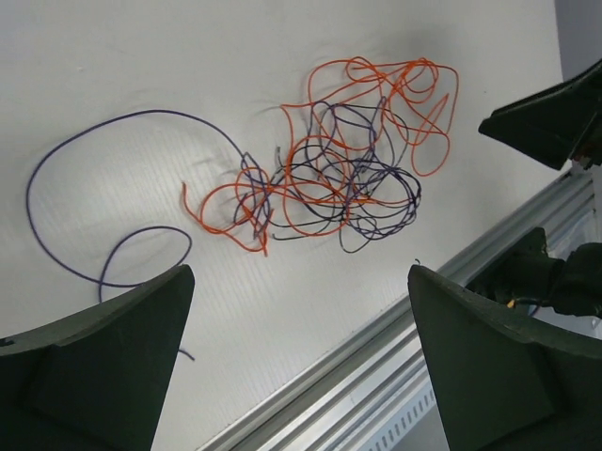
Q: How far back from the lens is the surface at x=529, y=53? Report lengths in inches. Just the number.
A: 20.8
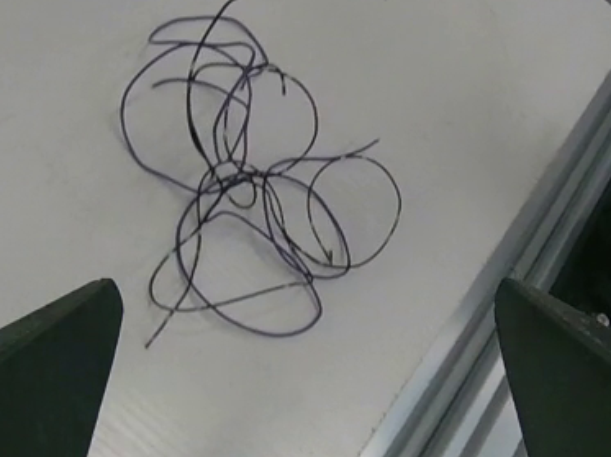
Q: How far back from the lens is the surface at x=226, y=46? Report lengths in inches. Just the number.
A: 16.7
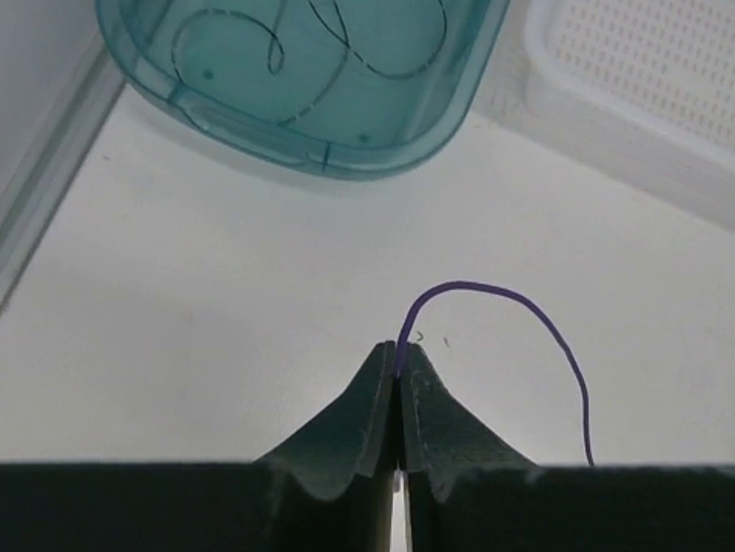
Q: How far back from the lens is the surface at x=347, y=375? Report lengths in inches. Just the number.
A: 17.2
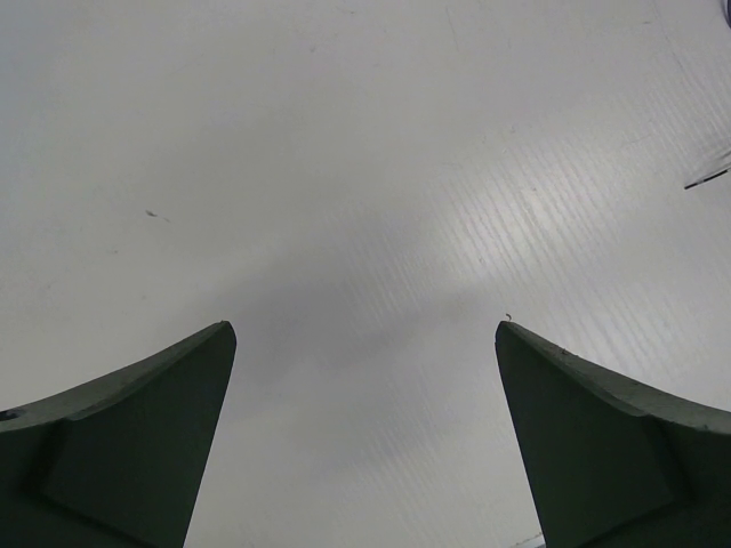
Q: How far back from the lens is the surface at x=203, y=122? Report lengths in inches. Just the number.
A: 10.2
